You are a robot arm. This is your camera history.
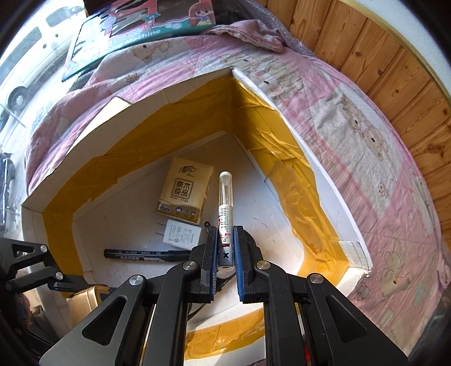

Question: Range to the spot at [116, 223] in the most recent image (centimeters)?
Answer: That's 21.5 centimetres.

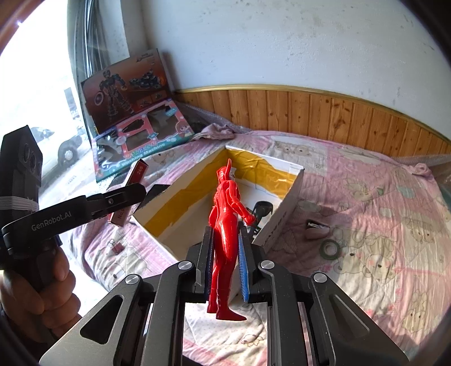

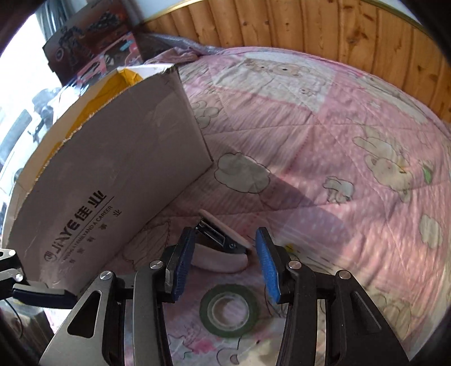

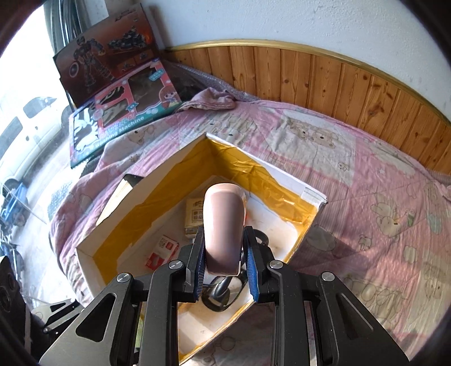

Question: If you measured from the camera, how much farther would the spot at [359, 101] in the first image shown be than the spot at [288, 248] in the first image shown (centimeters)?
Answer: Approximately 7.3 centimetres.

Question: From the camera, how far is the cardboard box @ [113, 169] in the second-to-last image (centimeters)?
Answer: It's roughly 11.2 centimetres from the lens.

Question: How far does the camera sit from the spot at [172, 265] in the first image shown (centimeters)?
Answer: The camera is 20.1 centimetres from the spot at [172, 265] in the first image shown.

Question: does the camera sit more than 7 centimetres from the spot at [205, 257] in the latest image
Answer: yes

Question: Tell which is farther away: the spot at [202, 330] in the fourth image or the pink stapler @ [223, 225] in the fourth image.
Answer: The spot at [202, 330] in the fourth image, I'd say.

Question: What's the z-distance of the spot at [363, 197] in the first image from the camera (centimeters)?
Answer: Its depth is about 22.8 centimetres.

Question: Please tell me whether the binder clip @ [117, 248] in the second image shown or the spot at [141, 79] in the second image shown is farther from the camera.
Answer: I'd go with the spot at [141, 79] in the second image shown.

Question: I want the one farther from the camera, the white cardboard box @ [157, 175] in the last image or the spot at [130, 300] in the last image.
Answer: The white cardboard box @ [157, 175] in the last image lies farther out.

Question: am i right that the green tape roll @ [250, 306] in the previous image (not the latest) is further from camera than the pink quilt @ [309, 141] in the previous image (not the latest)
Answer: no

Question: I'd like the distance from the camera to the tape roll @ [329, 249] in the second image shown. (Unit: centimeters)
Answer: 30.9 centimetres, roughly.

